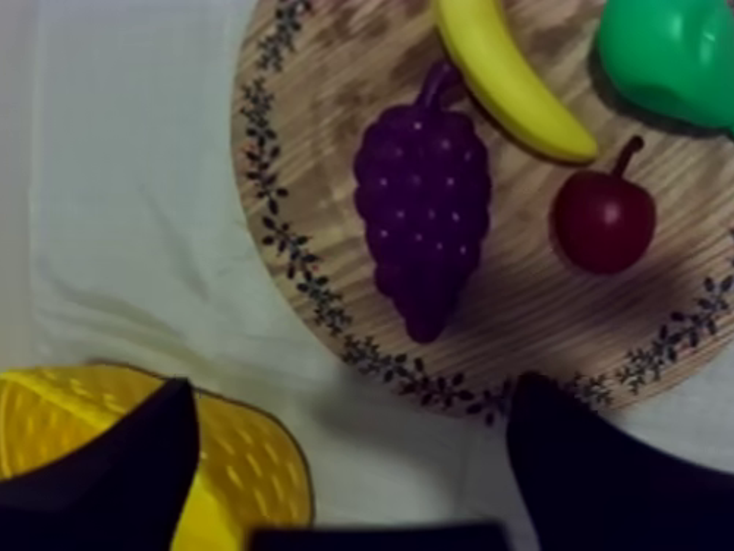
(1) How far is the point at (113, 135) from me, looking through this camera, in centimeters?
Solution: 38.3 cm
(2) How far is the point at (302, 370) from me, looking through this camera, in centimeters?
Solution: 36.0 cm
(3) How far is the point at (25, 197) from me, looking through this camera, in centimeters?
Solution: 42.9 cm
(4) How far is the point at (28, 427) from me, looking through this camera, in centimeters?
Solution: 36.8 cm
(5) How far is the point at (31, 264) from me, looking through this camera, in centimeters?
Solution: 44.3 cm
(6) How far is the point at (405, 182) from me, looking through this camera, in centimeters?
Solution: 25.8 cm
(7) What's the camera depth reading for the point at (27, 147), in centimeters?
Solution: 42.0 cm
